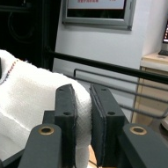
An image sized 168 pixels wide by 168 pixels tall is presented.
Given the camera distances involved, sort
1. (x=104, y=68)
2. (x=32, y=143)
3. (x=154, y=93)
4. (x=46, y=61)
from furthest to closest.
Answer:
1. (x=46, y=61)
2. (x=154, y=93)
3. (x=104, y=68)
4. (x=32, y=143)

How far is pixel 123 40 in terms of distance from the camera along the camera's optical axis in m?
1.429

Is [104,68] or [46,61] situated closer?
[104,68]

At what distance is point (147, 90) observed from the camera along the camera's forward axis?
1.464 metres

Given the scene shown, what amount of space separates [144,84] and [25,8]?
1.040m

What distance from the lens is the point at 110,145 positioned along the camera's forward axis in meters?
0.080

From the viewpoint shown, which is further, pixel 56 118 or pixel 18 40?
pixel 18 40

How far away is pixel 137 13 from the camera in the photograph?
4.380 ft

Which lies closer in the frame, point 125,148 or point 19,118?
point 125,148

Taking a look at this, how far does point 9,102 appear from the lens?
15.6 centimetres

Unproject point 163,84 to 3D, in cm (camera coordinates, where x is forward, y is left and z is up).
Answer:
(138.0, -54.2, -0.7)

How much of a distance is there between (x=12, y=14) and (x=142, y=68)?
103.7 centimetres

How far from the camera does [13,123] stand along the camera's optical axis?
5.97 inches

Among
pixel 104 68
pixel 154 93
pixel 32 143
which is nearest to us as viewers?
pixel 32 143

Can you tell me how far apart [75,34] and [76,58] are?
0.409 metres

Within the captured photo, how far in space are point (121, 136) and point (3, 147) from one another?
13.0 cm

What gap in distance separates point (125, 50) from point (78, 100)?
1394 mm

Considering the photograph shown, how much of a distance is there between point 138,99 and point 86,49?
0.584 metres

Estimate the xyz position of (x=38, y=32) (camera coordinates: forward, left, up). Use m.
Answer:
(1.480, 0.361, 0.401)

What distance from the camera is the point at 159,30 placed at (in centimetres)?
155.9

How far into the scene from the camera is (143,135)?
6.8cm

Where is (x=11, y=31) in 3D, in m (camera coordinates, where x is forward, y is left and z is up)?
(1.413, 0.549, 0.402)

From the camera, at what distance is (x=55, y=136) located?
65mm
